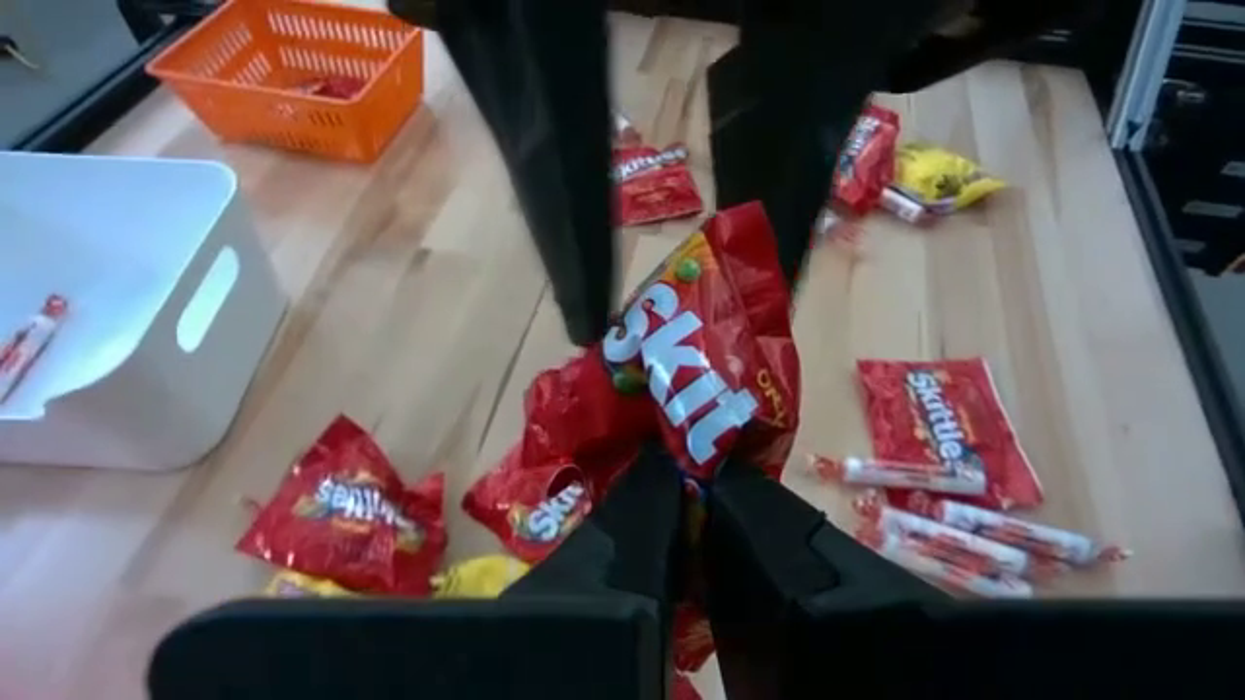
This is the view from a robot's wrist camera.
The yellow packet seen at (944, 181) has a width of 58 mm.
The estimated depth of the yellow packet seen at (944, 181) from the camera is 412 mm.
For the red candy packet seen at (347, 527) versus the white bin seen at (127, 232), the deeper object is the white bin.
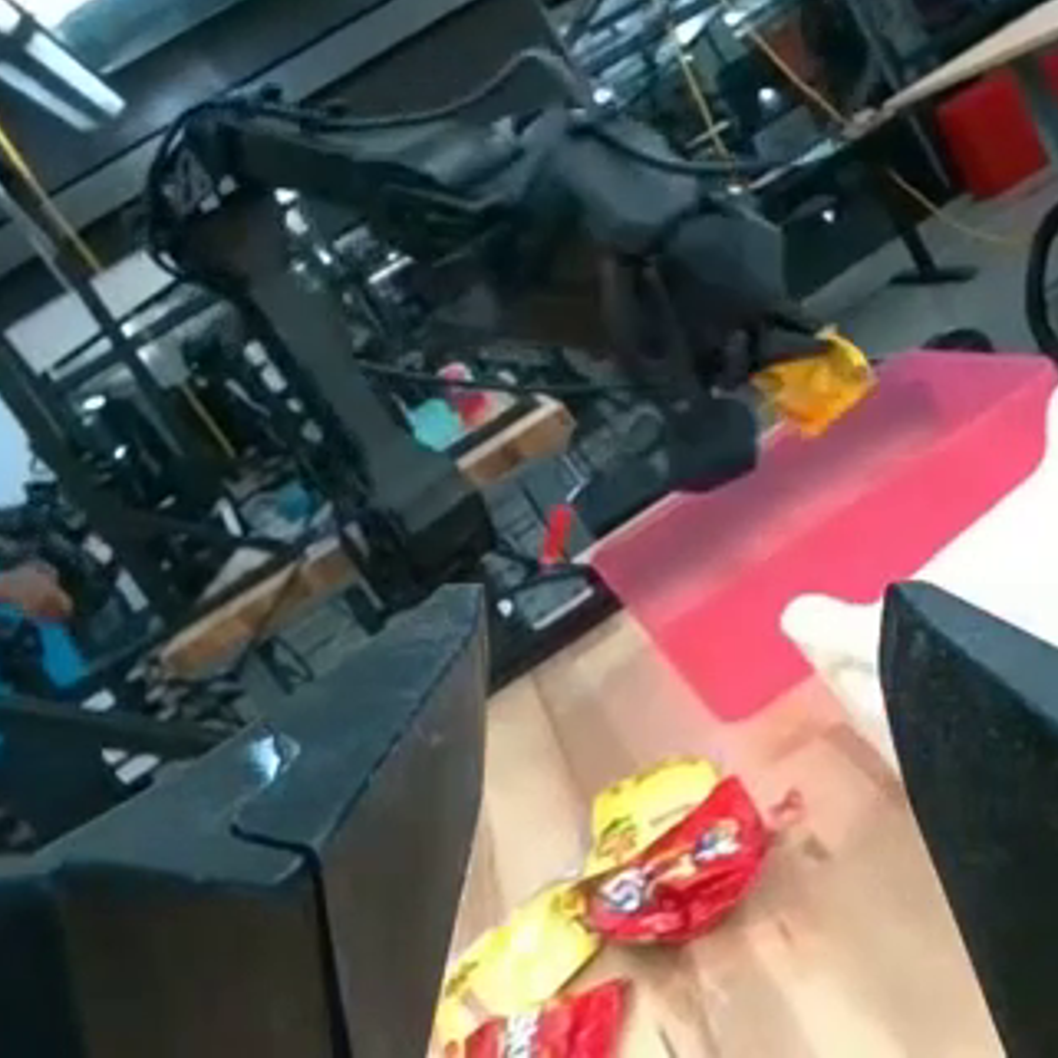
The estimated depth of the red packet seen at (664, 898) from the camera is 411 mm.
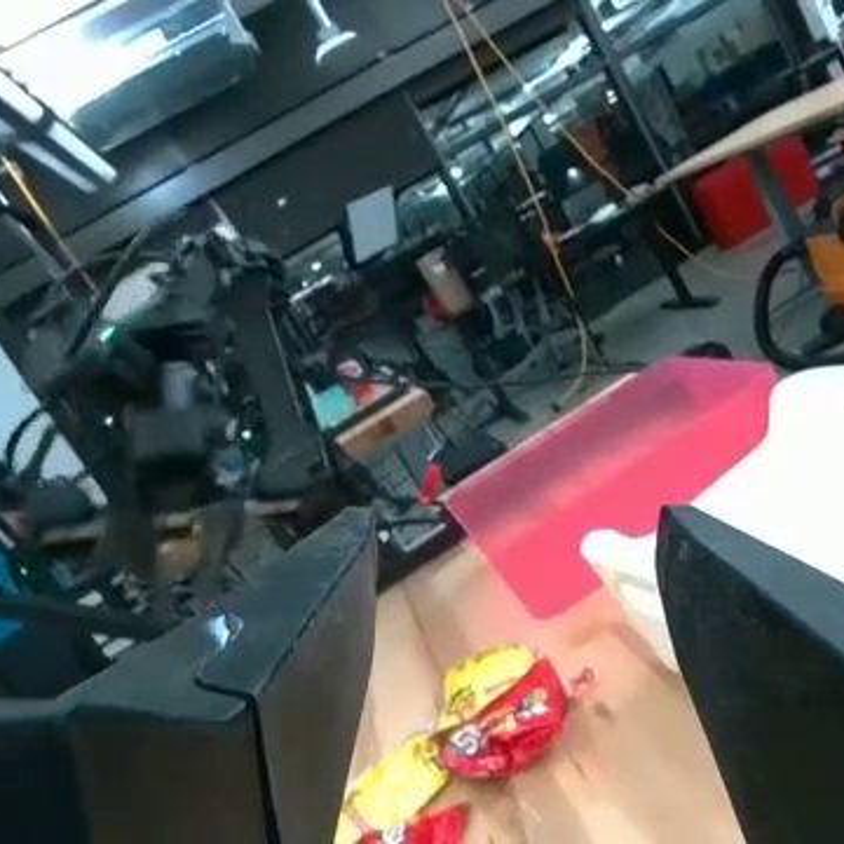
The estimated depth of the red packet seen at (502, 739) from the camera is 407 mm.
